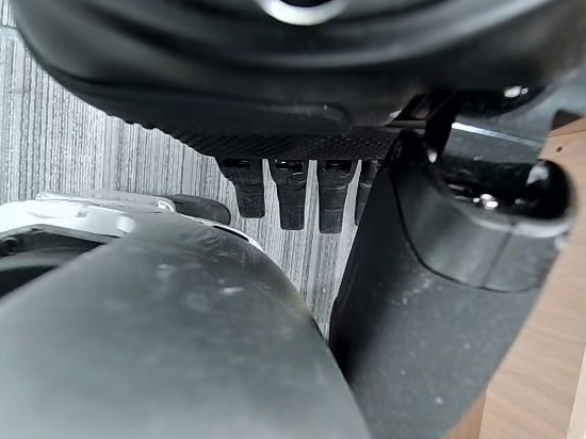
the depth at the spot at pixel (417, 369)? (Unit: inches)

3.3

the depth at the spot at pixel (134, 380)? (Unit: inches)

2.7

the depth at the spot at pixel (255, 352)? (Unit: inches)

3.2

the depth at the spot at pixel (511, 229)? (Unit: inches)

2.4

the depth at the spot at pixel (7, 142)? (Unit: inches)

23.2

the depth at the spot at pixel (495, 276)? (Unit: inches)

2.6

